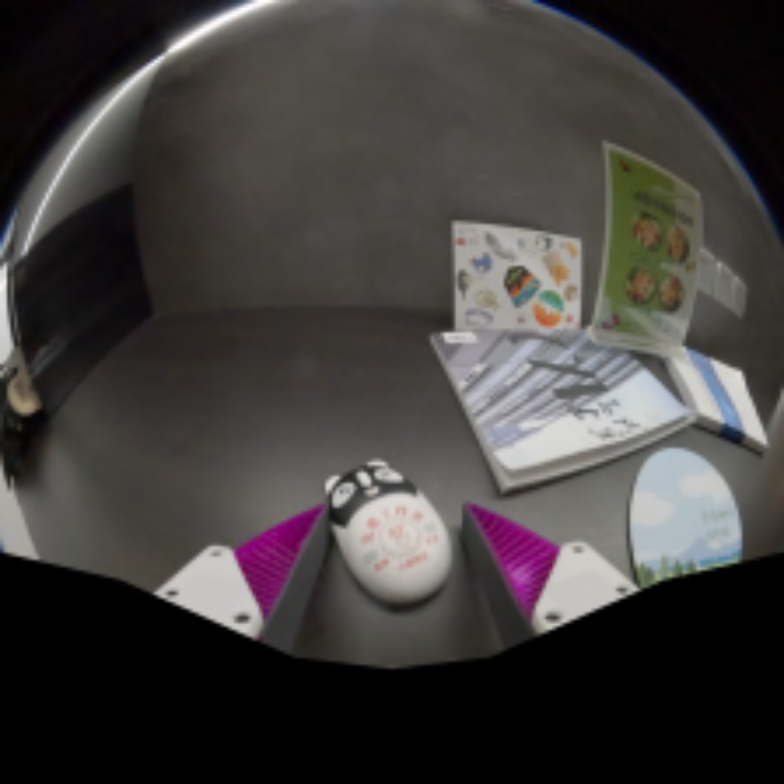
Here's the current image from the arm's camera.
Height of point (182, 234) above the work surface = 18.0cm
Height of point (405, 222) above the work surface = 14.2cm
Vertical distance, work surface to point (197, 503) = 0.0cm
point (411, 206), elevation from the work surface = 16.6cm
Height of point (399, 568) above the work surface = 5.0cm
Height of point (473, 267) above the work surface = 8.9cm
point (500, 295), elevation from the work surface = 5.3cm
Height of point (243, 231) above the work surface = 15.1cm
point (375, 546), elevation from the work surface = 5.3cm
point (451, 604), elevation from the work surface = 0.0cm
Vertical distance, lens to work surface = 19.4cm
